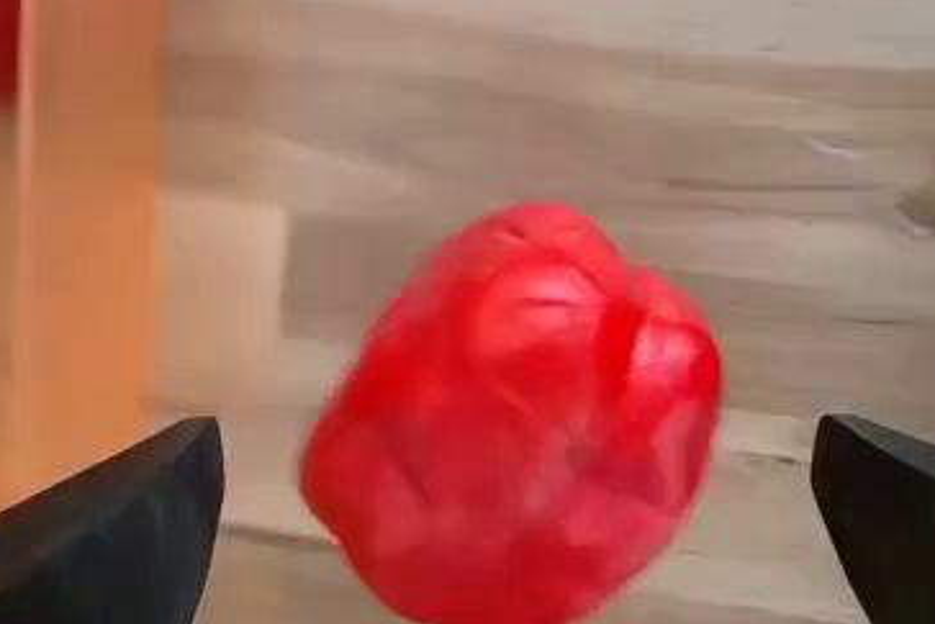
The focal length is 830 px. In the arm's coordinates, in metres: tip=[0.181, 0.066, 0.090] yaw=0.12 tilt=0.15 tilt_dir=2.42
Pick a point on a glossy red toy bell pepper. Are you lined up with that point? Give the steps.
Glossy red toy bell pepper: pixel (515, 422)
Going straight down, the gripper lands at: (538, 375)
Error right in the picture ≈ -0.003 m
Error up in the picture ≈ -0.008 m
Picture right, in the arm's axes = (cos(yaw), sin(yaw)) = (cos(0.12), sin(0.12)) = (0.993, 0.120)
Picture up, in the arm's axes = (-sin(yaw), cos(yaw)) = (-0.120, 0.993)
Move = error right × picture right + error up × picture up = -0.003 × (0.993, 0.120) + (-0.008) × (-0.120, 0.993) = (-0.002, -0.008) m
Target = tip + move = (0.181, 0.066) + (-0.002, -0.008) = (0.179, 0.058) m
Distance to move = √((-0.002)² + (-0.008)²) = 0.008 m
Lined up (within 0.02 m)? 0.008 < 0.02, so yes
